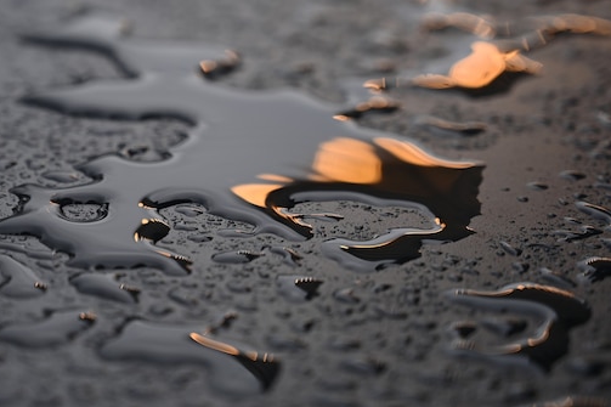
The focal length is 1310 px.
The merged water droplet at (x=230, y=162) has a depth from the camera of 20 cm.
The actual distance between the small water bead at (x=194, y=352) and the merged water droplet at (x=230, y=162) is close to 5 cm.
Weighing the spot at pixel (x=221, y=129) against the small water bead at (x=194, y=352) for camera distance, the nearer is the small water bead at (x=194, y=352).
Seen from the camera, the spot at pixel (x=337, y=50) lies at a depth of 24 cm.
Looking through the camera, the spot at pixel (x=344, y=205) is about 19 cm away.
